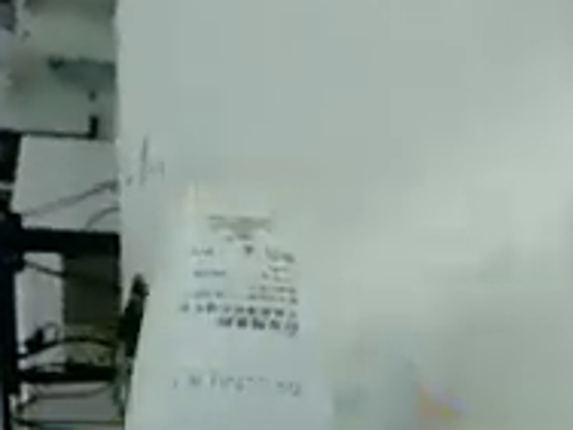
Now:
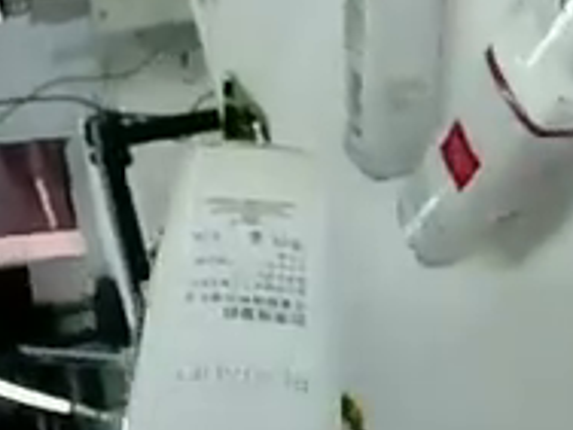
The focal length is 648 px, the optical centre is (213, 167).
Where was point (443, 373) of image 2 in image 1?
out of view
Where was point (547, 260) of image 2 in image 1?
out of view
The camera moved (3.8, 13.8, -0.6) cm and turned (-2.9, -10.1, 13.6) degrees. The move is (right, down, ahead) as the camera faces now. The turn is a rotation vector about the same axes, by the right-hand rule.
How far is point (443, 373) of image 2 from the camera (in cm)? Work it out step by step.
In image 1: out of view, so can't triangulate
Depth by eye: about 24.6 cm
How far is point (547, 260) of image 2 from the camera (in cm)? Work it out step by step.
In image 1: out of view, so can't triangulate
Depth by eye: about 17.0 cm
